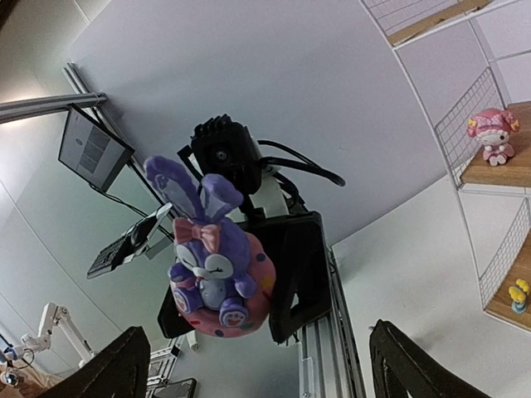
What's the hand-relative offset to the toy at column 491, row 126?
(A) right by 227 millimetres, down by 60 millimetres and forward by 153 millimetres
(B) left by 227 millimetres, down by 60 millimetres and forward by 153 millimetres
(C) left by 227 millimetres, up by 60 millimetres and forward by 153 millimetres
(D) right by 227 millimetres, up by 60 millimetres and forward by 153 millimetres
D
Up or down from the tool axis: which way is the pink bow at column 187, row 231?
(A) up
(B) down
A
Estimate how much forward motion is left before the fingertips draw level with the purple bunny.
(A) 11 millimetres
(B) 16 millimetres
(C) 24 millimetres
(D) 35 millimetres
D
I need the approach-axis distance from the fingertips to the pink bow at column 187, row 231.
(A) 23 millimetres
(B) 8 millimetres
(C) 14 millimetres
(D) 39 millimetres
D
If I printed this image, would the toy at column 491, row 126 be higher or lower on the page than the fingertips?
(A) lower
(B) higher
B
